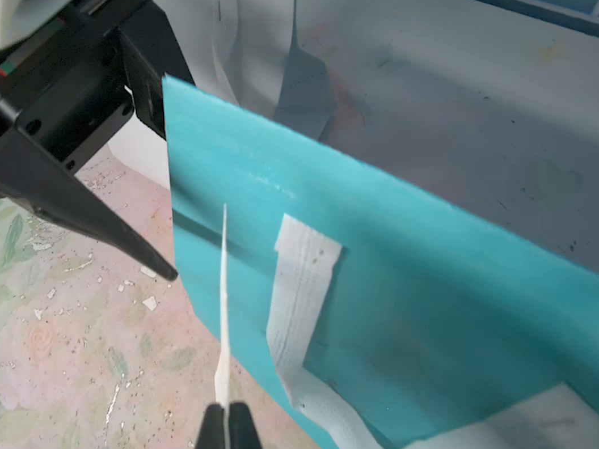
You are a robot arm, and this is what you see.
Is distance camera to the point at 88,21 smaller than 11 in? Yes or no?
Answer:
yes
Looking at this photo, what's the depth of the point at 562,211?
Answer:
15.0 in
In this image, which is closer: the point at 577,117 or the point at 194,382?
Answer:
the point at 194,382
